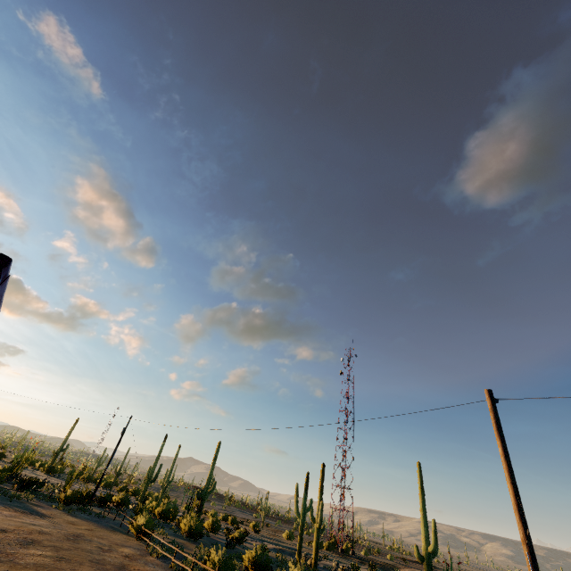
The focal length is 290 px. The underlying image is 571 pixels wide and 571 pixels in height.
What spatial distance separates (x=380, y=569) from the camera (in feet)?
194

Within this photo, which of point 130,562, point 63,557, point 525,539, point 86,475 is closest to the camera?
point 525,539

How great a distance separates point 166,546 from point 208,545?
8801 mm

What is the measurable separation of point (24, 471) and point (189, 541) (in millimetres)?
45613

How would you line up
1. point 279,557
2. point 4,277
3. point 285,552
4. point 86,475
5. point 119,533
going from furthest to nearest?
point 86,475 → point 285,552 → point 279,557 → point 119,533 → point 4,277

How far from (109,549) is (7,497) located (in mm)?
15735

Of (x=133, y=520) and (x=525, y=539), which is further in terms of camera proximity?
(x=133, y=520)

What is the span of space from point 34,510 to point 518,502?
3147cm

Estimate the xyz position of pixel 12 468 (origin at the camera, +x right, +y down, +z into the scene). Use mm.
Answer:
(-32925, 22075, 34375)

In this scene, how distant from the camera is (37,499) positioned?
1058 inches

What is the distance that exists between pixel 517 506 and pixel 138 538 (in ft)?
85.1

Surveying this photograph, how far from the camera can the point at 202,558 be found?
21375 millimetres

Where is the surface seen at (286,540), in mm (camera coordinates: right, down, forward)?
(303, 57713, 64688)

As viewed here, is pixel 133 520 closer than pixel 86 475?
Yes

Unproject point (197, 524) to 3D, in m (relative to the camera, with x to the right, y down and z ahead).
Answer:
(-8.69, 23.59, 28.22)

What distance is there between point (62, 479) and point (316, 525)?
52.1 m

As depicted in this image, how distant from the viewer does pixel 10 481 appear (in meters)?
32.2

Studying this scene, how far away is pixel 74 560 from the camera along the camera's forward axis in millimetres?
12555

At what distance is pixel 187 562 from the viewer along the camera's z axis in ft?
58.0

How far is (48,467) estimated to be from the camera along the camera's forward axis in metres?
57.4

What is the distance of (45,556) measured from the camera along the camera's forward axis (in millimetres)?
12016

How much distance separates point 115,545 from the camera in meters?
18.0

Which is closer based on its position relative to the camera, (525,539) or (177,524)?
(525,539)
